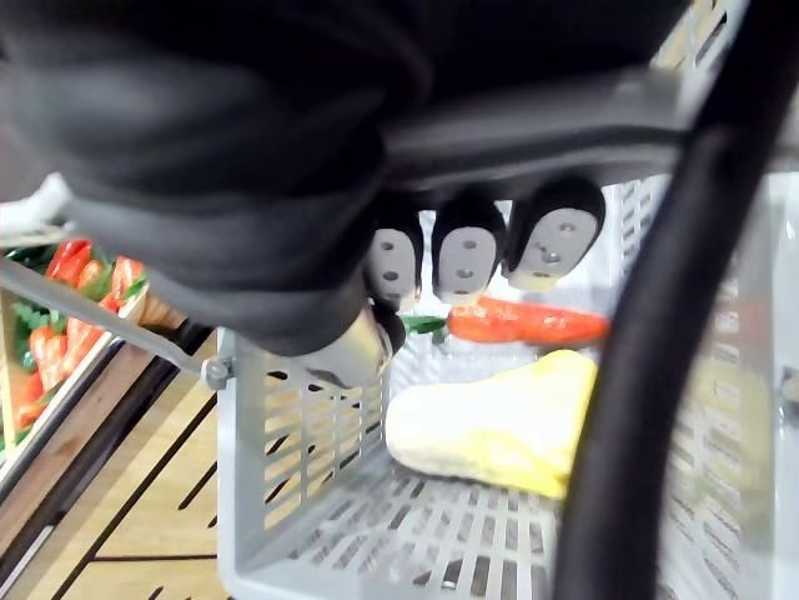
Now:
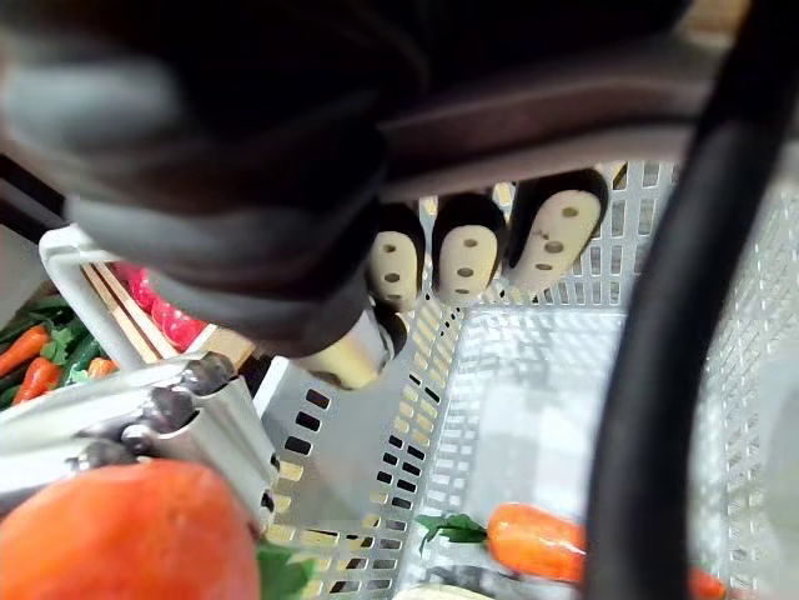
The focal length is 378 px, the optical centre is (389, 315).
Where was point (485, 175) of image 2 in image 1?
on the gripper
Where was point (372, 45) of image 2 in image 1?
on the gripper
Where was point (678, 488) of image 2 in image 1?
on the gripper
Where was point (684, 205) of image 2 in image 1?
on the gripper
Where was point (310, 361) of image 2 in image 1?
on the gripper
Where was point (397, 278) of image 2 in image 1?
on the gripper
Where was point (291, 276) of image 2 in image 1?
on the gripper
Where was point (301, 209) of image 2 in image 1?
on the gripper
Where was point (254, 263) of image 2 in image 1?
on the gripper
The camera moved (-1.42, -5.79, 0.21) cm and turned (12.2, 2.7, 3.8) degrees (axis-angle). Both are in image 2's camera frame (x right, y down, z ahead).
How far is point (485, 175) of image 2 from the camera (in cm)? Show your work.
Same point in image 1: it moves with the camera, so can't triangulate
Depth ≈ 7.1 cm
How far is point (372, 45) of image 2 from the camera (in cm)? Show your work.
Same point in image 1: it moves with the camera, so can't triangulate
Depth ≈ 5.0 cm
